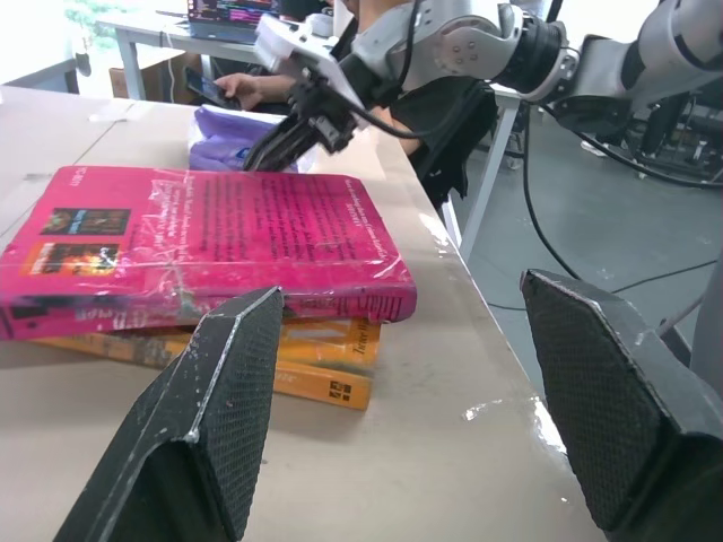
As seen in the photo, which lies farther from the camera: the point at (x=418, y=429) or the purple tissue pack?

The purple tissue pack

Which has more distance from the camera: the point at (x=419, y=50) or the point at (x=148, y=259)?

The point at (x=419, y=50)

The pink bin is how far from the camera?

There isn't a pink bin in this view.

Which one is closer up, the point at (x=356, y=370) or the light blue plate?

This image doesn't seem to have a light blue plate in it.

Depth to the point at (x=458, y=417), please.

269 millimeters

